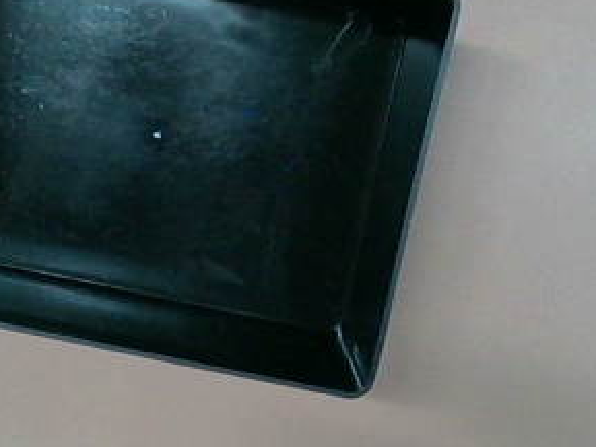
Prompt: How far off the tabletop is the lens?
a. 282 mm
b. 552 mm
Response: b. 552 mm

